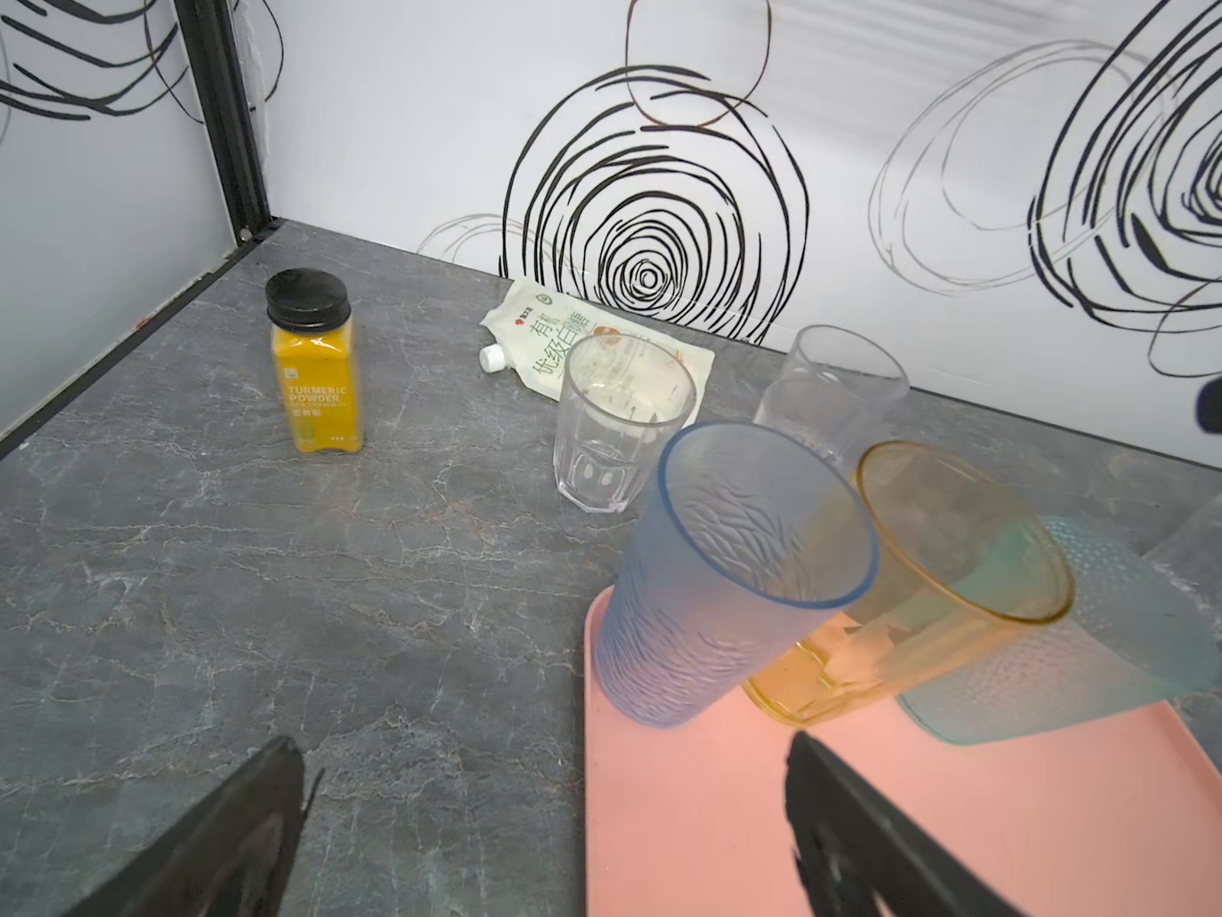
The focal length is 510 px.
To bring the salmon-pink tray @ (x=1097, y=819) to the middle of the view, should the viewport pan left or right?
Answer: right
Would tapping the yellow bottle @ (x=308, y=307) from the left move it closer to the middle of the image?
Answer: yes
To look directly at the yellow bottle @ (x=308, y=307), should a person sharing the camera's viewpoint turn right or left?
Answer: left
